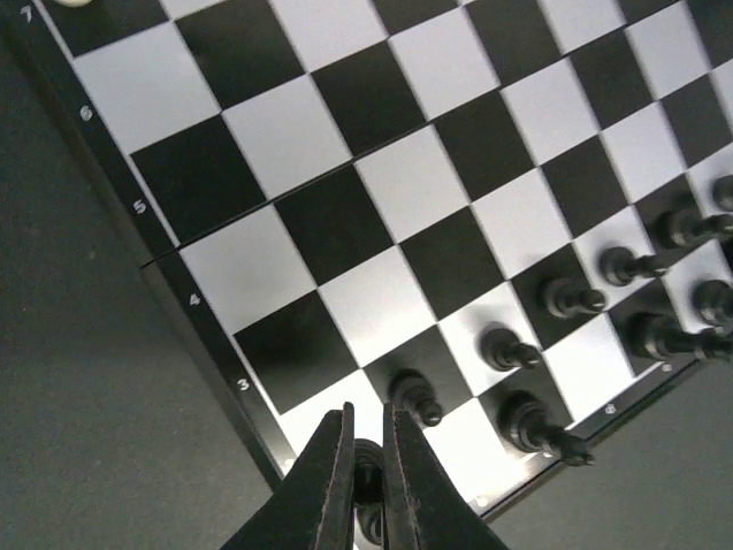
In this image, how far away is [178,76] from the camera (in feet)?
0.47

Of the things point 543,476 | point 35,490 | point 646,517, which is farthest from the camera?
point 646,517

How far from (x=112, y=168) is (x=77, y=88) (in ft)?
0.08

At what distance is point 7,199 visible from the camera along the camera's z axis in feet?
0.47

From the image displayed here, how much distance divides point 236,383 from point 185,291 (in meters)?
0.03

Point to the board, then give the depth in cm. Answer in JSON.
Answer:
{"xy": [344, 219], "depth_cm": 15.3}

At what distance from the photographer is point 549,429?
15.1 centimetres

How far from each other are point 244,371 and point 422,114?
0.351 ft

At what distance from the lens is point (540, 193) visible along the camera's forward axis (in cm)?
17.0

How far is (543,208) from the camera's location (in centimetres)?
17.0

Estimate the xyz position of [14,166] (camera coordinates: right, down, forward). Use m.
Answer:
(-0.114, -0.035, 0.145)

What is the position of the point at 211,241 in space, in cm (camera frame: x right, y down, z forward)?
(-5.0, -1.1, 14.4)

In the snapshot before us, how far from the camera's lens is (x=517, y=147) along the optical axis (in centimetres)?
16.7

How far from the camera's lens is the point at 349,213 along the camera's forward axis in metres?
0.15

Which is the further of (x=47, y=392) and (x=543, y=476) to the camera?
(x=543, y=476)

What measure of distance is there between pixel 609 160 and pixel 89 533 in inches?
9.17

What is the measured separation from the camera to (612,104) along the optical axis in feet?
0.58

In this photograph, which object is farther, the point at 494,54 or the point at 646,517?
the point at 646,517
